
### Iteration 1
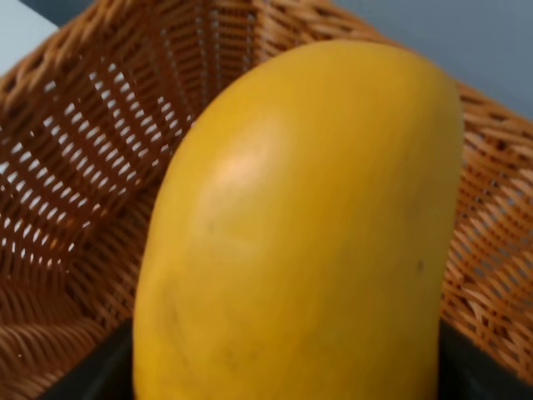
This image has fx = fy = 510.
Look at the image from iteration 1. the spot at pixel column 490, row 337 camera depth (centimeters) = 26.0

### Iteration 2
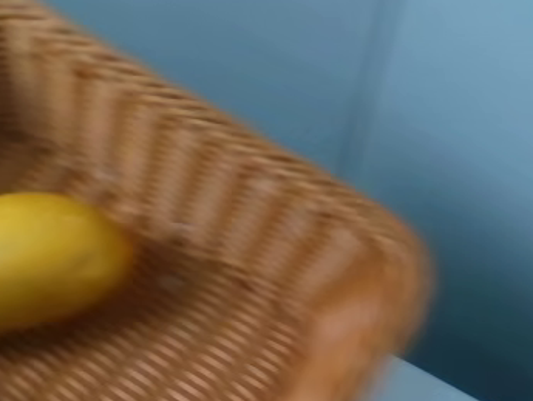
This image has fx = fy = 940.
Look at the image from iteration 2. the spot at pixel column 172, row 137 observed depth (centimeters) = 49.8
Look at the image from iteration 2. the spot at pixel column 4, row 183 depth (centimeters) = 56.2
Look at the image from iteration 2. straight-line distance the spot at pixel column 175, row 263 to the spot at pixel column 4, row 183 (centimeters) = 11.4
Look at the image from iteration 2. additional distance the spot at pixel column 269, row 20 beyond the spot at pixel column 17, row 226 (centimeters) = 8.7
